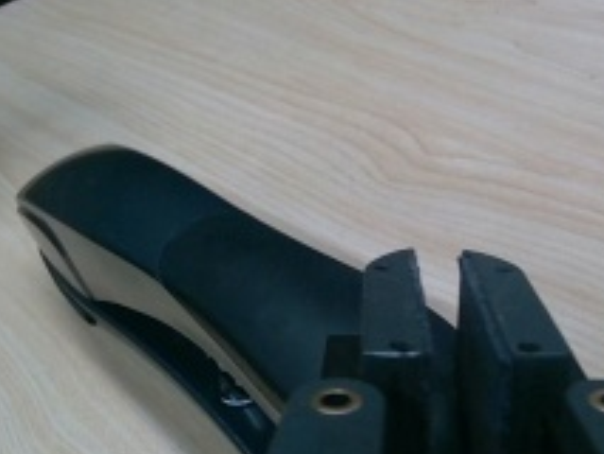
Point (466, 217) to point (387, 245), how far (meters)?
0.037
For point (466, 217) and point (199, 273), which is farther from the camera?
point (466, 217)
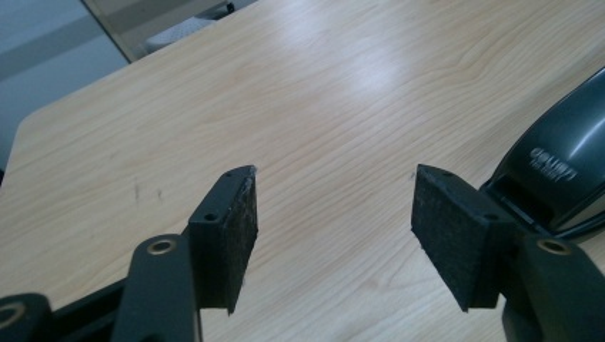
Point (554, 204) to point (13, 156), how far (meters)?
0.534
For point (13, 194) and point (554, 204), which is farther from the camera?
point (13, 194)
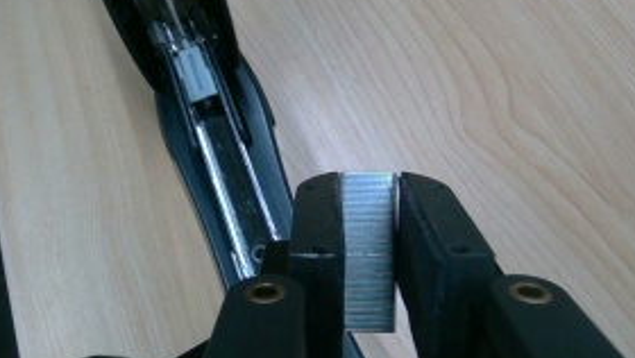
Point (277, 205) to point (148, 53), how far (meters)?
0.088
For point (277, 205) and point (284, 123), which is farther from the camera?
point (284, 123)
